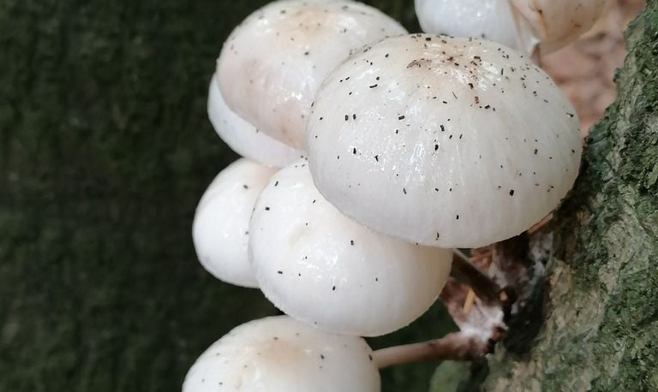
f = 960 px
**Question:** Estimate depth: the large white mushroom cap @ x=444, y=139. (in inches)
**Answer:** The large white mushroom cap @ x=444, y=139 is at a depth of 7.7 inches.

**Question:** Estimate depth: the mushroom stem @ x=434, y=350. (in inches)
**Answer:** The mushroom stem @ x=434, y=350 is at a depth of 10.6 inches.

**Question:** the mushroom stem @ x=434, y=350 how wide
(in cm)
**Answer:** The width of the mushroom stem @ x=434, y=350 is 0.6 centimeters.

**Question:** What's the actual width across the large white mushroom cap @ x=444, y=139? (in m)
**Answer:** The large white mushroom cap @ x=444, y=139 measures 0.057 meters across.

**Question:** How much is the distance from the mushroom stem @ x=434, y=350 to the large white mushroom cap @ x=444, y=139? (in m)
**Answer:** The vector from the mushroom stem @ x=434, y=350 to the large white mushroom cap @ x=444, y=139 has a length of 0.092 meters.

